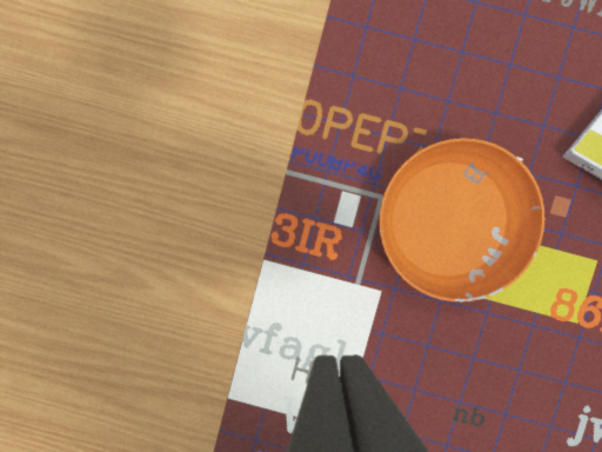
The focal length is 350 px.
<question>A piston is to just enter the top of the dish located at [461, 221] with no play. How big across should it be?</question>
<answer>6.8 cm</answer>
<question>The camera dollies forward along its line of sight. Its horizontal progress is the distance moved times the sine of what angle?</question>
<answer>3 deg</answer>
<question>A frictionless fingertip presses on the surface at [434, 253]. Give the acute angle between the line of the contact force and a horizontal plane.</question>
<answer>90 deg</answer>
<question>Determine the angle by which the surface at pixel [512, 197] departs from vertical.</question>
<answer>42 deg</answer>
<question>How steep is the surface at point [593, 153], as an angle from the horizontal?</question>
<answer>18 deg</answer>
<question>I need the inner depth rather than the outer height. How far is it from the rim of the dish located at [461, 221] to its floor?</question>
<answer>1.3 cm</answer>
